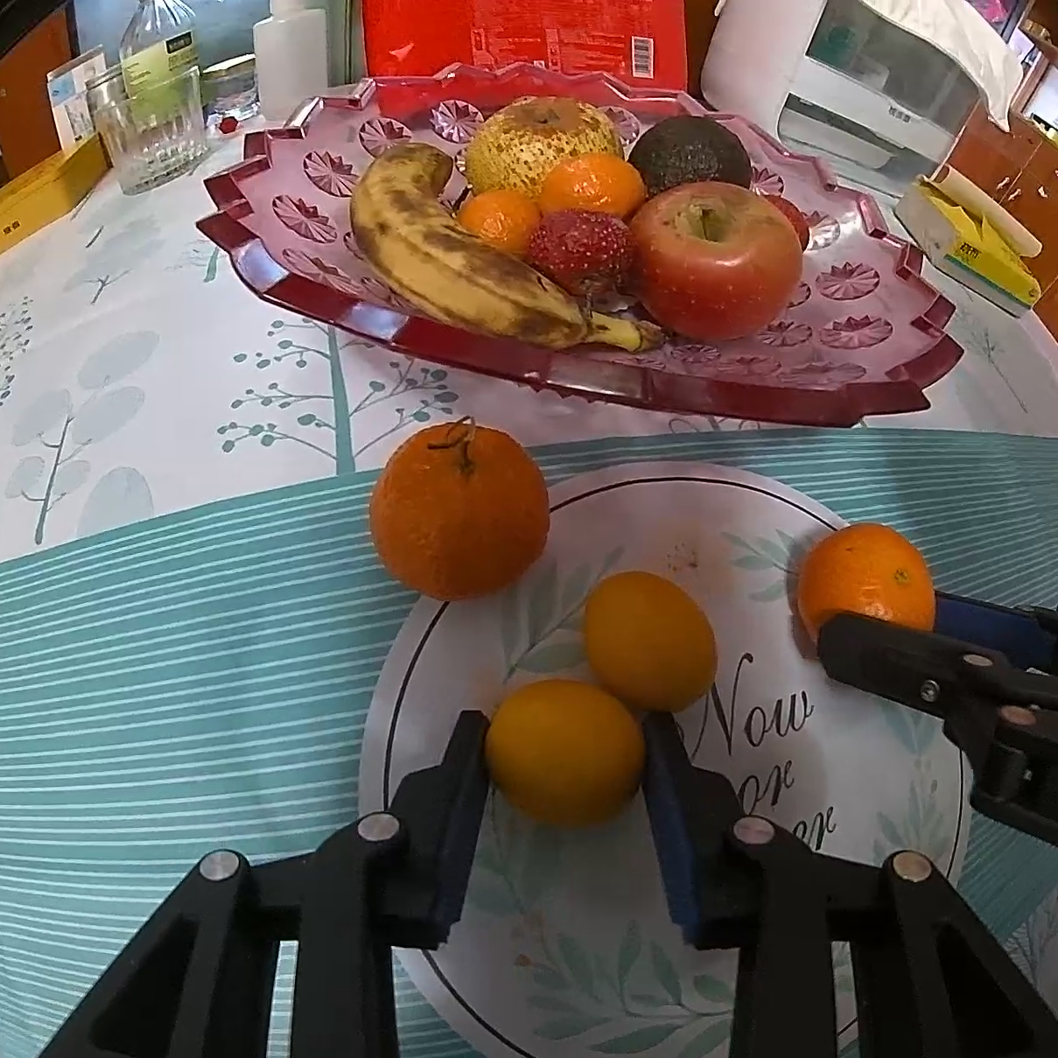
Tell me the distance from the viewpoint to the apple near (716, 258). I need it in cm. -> 14.7 cm
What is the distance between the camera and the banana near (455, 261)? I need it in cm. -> 13.6 cm
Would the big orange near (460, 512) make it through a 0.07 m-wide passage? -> yes
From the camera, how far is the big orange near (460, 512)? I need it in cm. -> 11.8 cm
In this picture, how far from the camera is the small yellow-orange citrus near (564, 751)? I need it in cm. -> 10.3 cm
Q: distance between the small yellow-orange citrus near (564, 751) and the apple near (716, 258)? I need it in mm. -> 156 mm
